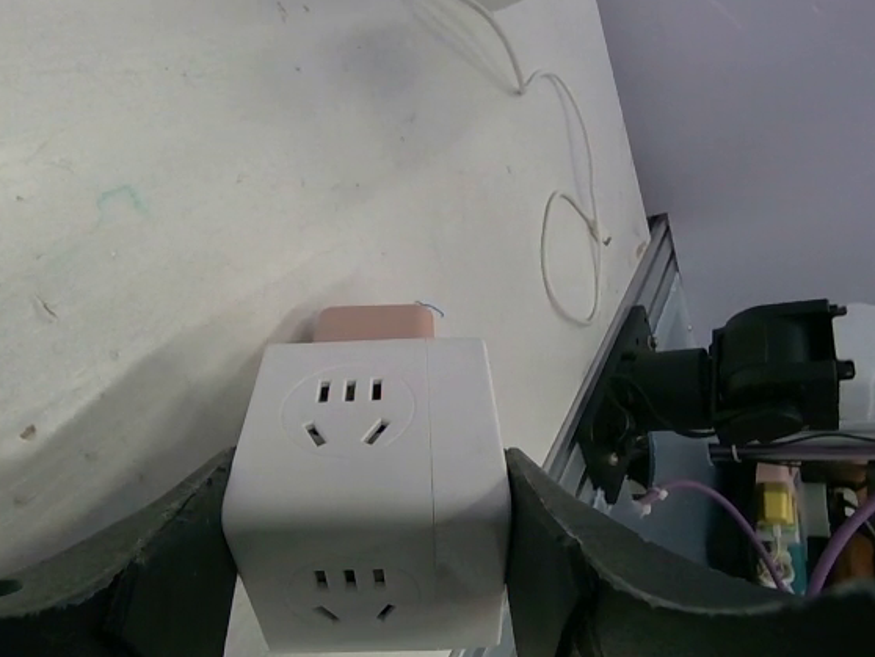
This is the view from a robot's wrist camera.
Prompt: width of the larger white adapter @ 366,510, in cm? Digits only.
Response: 5.7

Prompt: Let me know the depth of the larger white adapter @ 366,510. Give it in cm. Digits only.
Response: 12.0

